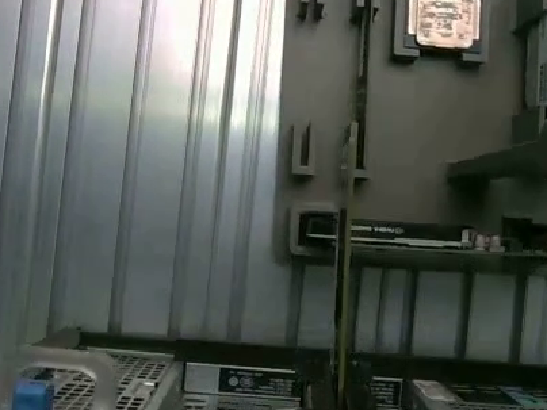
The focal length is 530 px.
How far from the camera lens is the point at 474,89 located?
0.361 m

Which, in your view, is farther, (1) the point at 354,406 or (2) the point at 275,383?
(2) the point at 275,383

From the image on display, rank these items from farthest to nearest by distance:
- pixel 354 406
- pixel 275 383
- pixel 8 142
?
pixel 8 142 → pixel 275 383 → pixel 354 406

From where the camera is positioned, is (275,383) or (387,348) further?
(387,348)

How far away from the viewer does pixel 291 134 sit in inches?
14.15

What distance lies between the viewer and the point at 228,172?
36.5 cm

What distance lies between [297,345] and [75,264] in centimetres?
15.8

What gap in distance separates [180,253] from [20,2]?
20.1 cm

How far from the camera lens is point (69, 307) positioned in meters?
0.360

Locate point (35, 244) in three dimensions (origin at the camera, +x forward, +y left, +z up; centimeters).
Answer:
(36.2, 15.7, -2.6)

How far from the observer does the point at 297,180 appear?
36.0 centimetres

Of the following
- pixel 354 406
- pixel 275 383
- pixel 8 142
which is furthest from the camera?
pixel 8 142

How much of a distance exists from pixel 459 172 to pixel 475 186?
0.028 m

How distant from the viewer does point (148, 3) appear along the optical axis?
36.8 centimetres

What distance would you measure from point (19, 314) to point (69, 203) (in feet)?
0.262

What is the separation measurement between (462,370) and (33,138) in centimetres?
32.7

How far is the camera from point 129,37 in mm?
367

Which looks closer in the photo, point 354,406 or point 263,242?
point 354,406

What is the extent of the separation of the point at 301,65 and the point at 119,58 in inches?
4.83

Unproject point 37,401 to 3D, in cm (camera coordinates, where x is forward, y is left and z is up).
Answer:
(19.8, 8.6, -7.2)

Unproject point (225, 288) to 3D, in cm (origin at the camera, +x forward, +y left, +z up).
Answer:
(36.3, 3.2, -5.7)

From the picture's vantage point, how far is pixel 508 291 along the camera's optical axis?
0.368m

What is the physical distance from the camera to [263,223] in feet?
1.195
